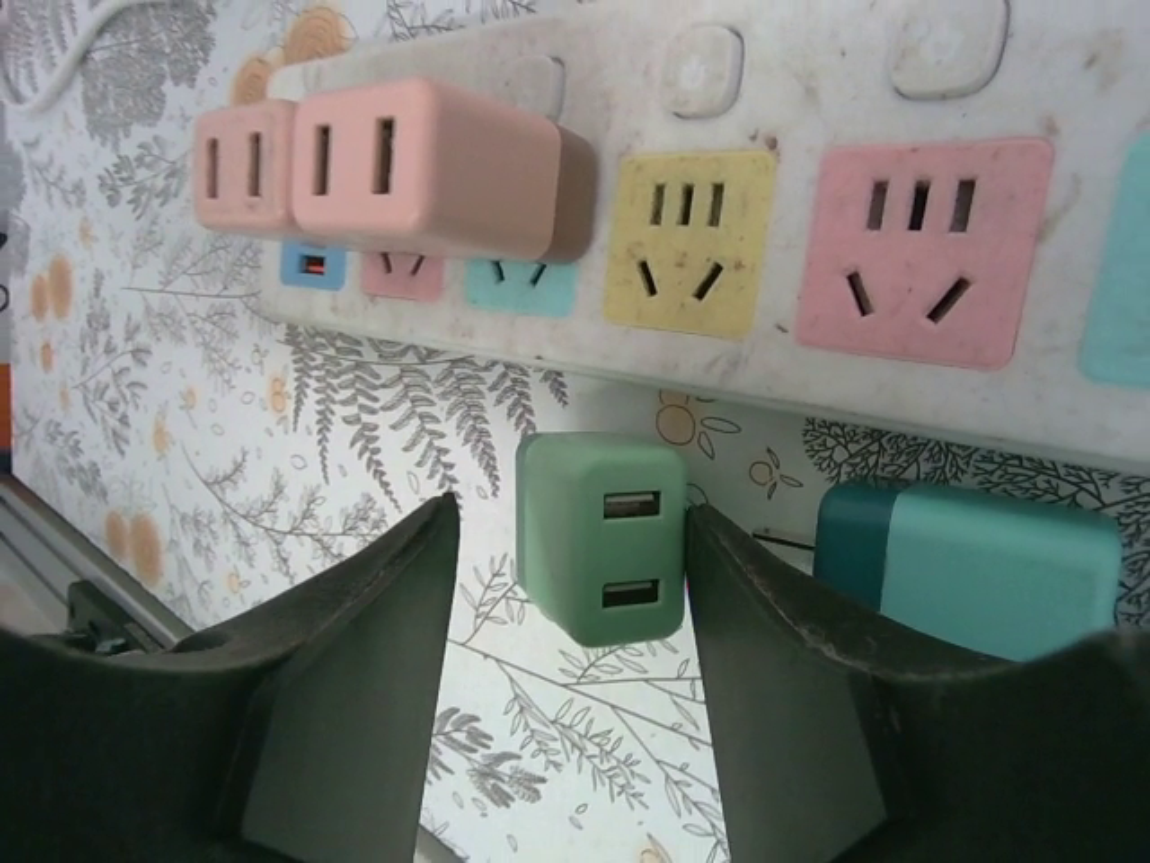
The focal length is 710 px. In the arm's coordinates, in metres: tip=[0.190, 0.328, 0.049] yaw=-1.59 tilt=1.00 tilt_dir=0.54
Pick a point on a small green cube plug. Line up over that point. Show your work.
Small green cube plug: pixel (601, 536)
Going straight down, the gripper lands at: (570, 519)
Error right in the image ~ 0.011 m
Error up in the image ~ -0.001 m
Image right, in the arm's axes = (cos(yaw), sin(yaw)) = (cos(-1.59), sin(-1.59)) = (-0.019, -1.000)
Image up, in the arm's axes = (-sin(yaw), cos(yaw)) = (1.000, -0.019)
Move = error right * image right + error up * image up = 0.011 * (-0.019, -1.000) + (-0.001) * (1.000, -0.019) = (-0.001, -0.011) m
Goal = tip + move = (0.190, 0.328) + (-0.001, -0.011) = (0.189, 0.317) m
Distance to move = sqrt((-0.001)**2 + (-0.011)**2) = 0.011 m
Lined up to begin with (within 0.02 m)? 0.011 < 0.02, so yes
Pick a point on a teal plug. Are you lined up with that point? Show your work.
Teal plug: pixel (971, 569)
Going straight down, the gripper lands at: (570, 519)
Error right in the image ~ 0.073 m
Error up in the image ~ 0.000 m
Image right, in the arm's axes = (cos(yaw), sin(yaw)) = (cos(-1.59), sin(-1.59)) = (-0.019, -1.000)
Image up, in the arm's axes = (-sin(yaw), cos(yaw)) = (1.000, -0.019)
Move = error right * image right + error up * image up = 0.073 * (-0.019, -1.000) + 0.000 * (1.000, -0.019) = (-0.001, -0.073) m
Goal = tip + move = (0.190, 0.328) + (-0.001, -0.073) = (0.189, 0.255) m
Distance to move = sqrt((-0.001)**2 + (-0.073)**2) = 0.073 m
Lined up (within 0.02 m)? 0.073 >= 0.02, so no
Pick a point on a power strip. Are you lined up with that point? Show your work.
Power strip: pixel (845, 72)
Going straight down, the gripper lands at: (570, 519)
Error right in the image ~ 0.052 m
Error up in the image ~ 0.080 m
Image right, in the arm's axes = (cos(yaw), sin(yaw)) = (cos(-1.59), sin(-1.59)) = (-0.019, -1.000)
Image up, in the arm's axes = (-sin(yaw), cos(yaw)) = (1.000, -0.019)
Move = error right * image right + error up * image up = 0.052 * (-0.019, -1.000) + 0.080 * (1.000, -0.019) = (0.079, -0.054) m
Goal = tip + move = (0.190, 0.328) + (0.079, -0.054) = (0.269, 0.274) m
Distance to move = sqrt(0.079**2 + (-0.054)**2) = 0.096 m
Lined up (within 0.02 m)? 0.096 >= 0.02, so no
